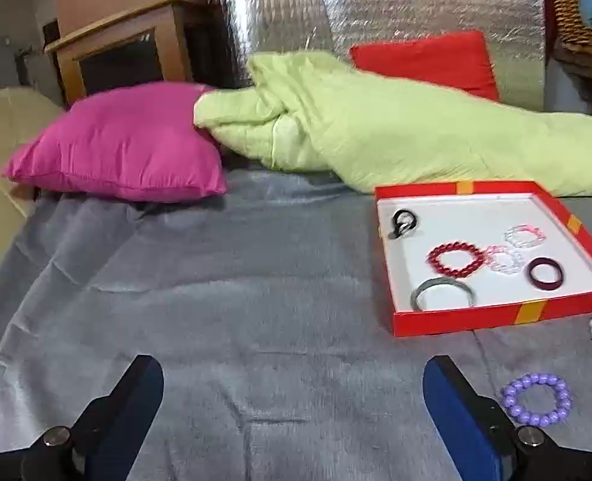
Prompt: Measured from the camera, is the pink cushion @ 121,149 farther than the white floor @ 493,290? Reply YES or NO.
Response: YES

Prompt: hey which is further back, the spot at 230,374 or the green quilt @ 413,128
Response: It's the green quilt @ 413,128.

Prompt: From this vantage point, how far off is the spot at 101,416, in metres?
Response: About 0.075m.

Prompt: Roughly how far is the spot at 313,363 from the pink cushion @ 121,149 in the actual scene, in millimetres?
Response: approx 466mm

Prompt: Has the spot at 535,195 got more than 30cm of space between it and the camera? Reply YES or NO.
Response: YES

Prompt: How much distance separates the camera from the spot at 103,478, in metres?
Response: Looks like 0.063m.

